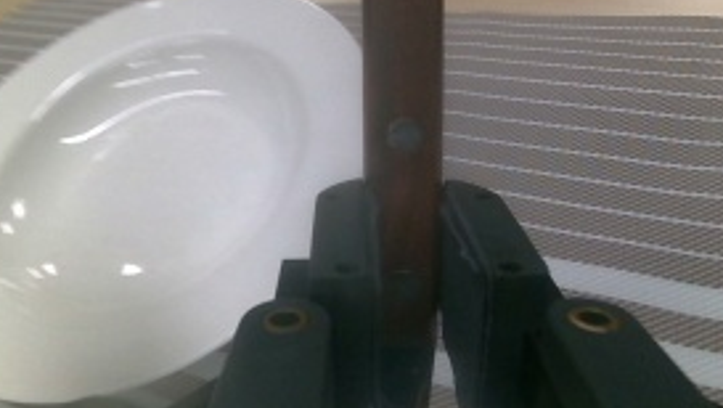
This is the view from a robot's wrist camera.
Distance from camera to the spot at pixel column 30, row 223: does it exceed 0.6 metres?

No.

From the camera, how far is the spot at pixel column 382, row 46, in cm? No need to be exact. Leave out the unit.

8

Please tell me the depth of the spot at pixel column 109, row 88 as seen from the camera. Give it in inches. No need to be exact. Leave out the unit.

12

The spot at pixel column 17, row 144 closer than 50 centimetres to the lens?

Yes.

